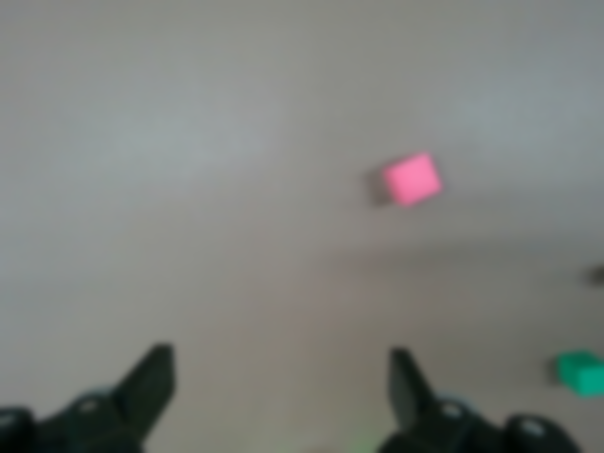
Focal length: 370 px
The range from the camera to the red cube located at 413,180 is 54 cm.
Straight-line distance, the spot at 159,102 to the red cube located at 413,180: 41 cm.
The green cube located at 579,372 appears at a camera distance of 60 cm.
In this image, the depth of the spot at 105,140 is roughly 59 cm.
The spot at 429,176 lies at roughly 54 cm from the camera.
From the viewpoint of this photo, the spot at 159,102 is 58 cm away.
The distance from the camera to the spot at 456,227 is 61 cm.
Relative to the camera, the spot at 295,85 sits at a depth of 57 cm.
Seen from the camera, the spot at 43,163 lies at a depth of 59 cm.
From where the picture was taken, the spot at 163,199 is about 60 cm away.
